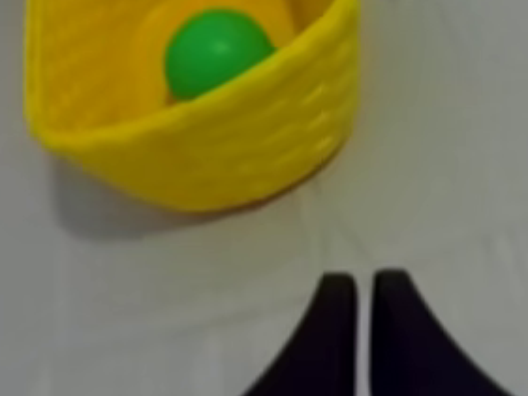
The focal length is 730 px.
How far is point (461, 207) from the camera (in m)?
0.41
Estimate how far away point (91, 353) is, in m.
0.42
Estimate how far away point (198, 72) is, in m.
0.42
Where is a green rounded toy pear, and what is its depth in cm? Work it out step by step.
Location: (215, 53)
Opposite edges: (165, 74), (255, 23)
Span in pixels = √((255 − 165)² + (74 − 23)²) = 103 px
Actual span ≈ 6.4 cm
Depth = focal length × actual span ÷ span in pixels = 730 × 6.4 ÷ 103 = 45.4 cm
